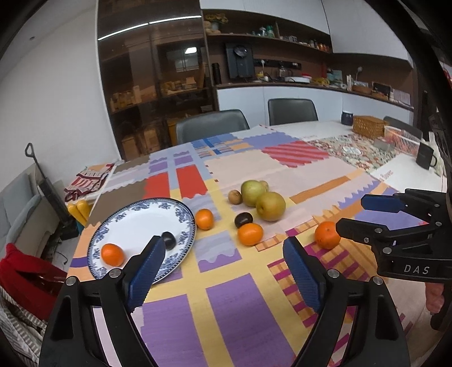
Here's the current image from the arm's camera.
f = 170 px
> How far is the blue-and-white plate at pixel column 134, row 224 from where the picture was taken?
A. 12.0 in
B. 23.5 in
A
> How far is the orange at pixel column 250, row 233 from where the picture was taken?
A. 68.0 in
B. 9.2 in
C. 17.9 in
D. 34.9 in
B
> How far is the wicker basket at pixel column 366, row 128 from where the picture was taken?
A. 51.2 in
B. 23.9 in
B
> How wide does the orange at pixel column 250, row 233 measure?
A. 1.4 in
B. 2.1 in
A
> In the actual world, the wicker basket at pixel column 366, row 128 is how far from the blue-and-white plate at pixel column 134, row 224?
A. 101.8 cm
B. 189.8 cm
A
